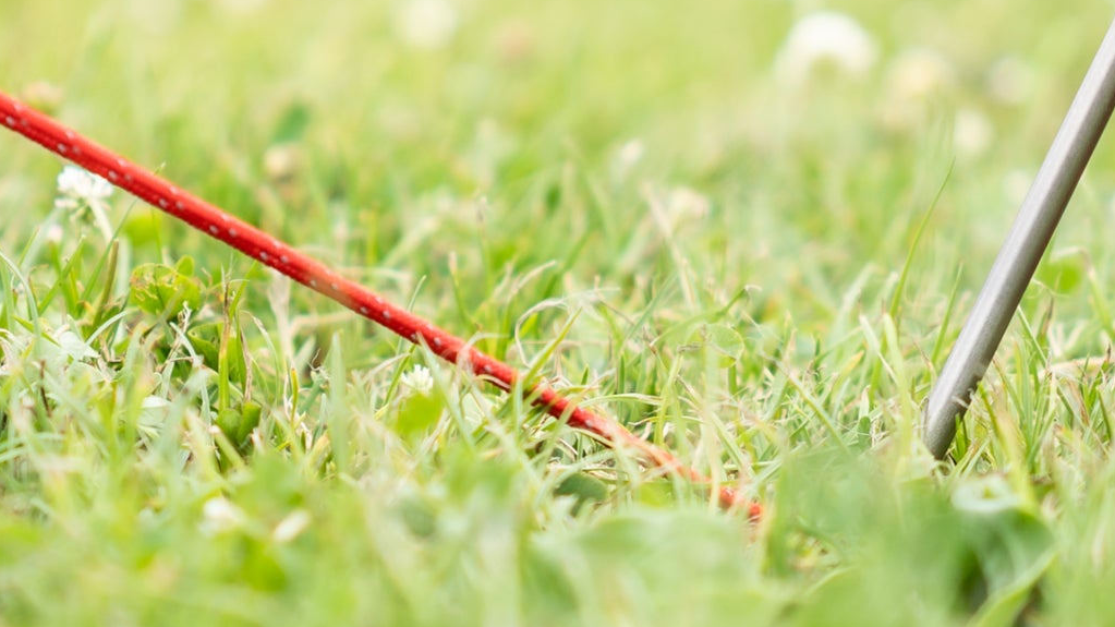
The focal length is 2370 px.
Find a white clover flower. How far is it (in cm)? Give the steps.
Location: (825, 48)
Endpoints: (775, 59), (874, 39)
Size in the image = √((874 - 775)² + (59 - 39)²) = 101 px
Actual size ≈ 2.1 cm
Distance = focal length × actual size / size in the image = 2370 × 2.1 / 101 = 49.3 cm
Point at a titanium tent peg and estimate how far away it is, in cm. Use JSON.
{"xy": [1074, 146], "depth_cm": 28.2}
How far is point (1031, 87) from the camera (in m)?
0.516
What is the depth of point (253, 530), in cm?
25.9
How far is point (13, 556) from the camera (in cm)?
25.9
